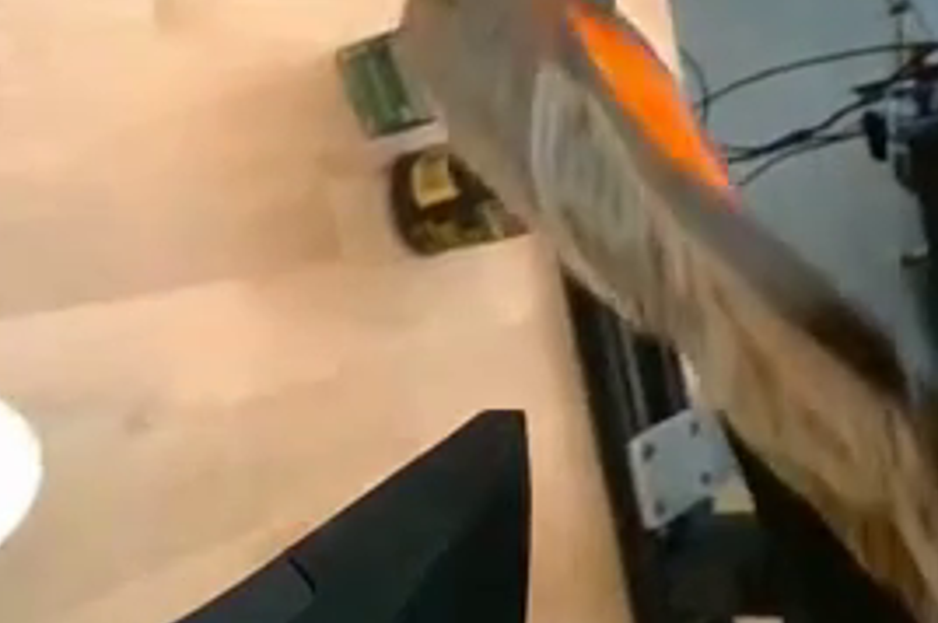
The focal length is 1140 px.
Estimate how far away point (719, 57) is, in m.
2.69
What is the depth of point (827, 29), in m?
3.28
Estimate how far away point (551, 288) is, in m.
0.60
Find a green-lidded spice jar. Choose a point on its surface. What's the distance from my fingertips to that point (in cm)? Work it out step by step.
Where the fingertips would meet: pixel (730, 465), depth: about 11.0 cm
Green-lidded spice jar: pixel (449, 215), depth: about 50.1 cm
Forward = object depth - fingertip depth = 50.1 - 11.0 = 39.1 cm
Right of the fingertips: about -8.7 cm
Down from the fingertips: about -4.2 cm
Straight-line distance = sqrt(forward^2 + right^2 + down^2) = sqrt(39.1^2 + (-8.7)^2 + (-4.2)^2) = 40.3 cm
